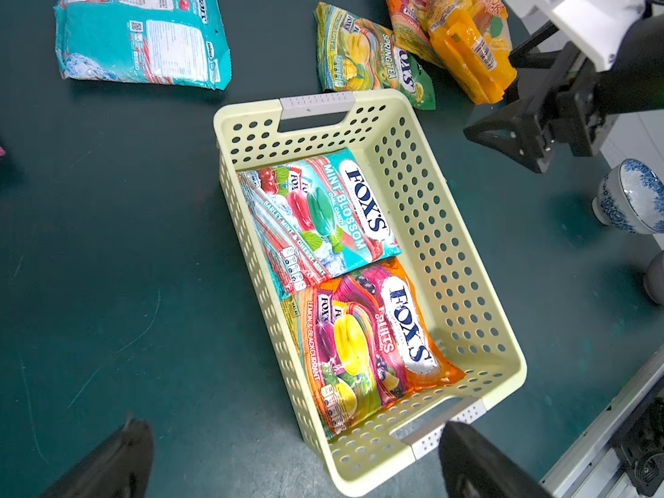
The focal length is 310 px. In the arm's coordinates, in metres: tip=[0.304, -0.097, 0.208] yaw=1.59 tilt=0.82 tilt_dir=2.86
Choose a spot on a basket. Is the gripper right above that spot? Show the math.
Basket: at (379, 130)
Where the gripper would land: (230, 394)
Error right in the image ~ 0.150 m
Error up in the image ~ 0.269 m
Image right, in the arm's axes = (cos(yaw), sin(yaw)) = (cos(1.59), sin(1.59)) = (-0.019, 1.000)
Image up, in the arm's axes = (-sin(yaw), cos(yaw)) = (-1.000, -0.019)
Move = error right * image right + error up * image up = 0.150 * (-0.019, 1.000) + 0.269 * (-1.000, -0.019) = (-0.272, 0.145) m
Goal = tip + move = (0.304, -0.097) + (-0.272, 0.145) = (0.032, 0.048) m
Distance to move = sqrt((-0.272)**2 + 0.145**2) = 0.308 m
Lined up (within 0.02 m)? 0.308 >= 0.02, so no
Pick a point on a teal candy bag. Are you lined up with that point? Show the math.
Teal candy bag: at (120, 40)
Where the gripper would land: (230, 394)
Error right in the image ~ -0.132 m
Error up in the image ~ 0.318 m
Image right, in the arm's axes = (cos(yaw), sin(yaw)) = (cos(1.59), sin(1.59)) = (-0.019, 1.000)
Image up, in the arm's axes = (-sin(yaw), cos(yaw)) = (-1.000, -0.019)
Move = error right * image right + error up * image up = -0.132 * (-0.019, 1.000) + 0.318 * (-1.000, -0.019) = (-0.315, -0.138) m
Goal = tip + move = (0.304, -0.097) + (-0.315, -0.138) = (-0.011, -0.235) m
Distance to move = sqrt((-0.315)**2 + (-0.138)**2) = 0.344 m
Lined up (within 0.02 m)? 0.344 >= 0.02, so no
